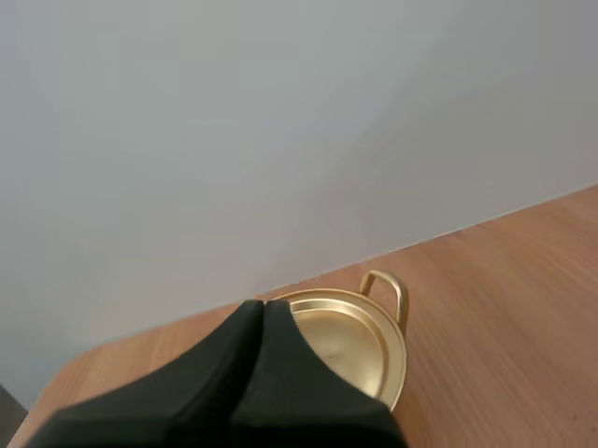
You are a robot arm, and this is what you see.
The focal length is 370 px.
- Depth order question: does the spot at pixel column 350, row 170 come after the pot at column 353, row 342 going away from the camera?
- yes
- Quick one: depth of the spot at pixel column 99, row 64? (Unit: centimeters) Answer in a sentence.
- The depth at the spot at pixel column 99, row 64 is 34.0 centimetres.
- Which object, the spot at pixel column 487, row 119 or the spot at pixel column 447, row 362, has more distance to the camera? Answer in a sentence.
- As for the spot at pixel column 487, row 119 and the spot at pixel column 447, row 362, the farther away is the spot at pixel column 487, row 119.
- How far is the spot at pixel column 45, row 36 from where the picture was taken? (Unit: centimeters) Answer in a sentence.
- The range from the camera to the spot at pixel column 45, row 36 is 32.3 centimetres.
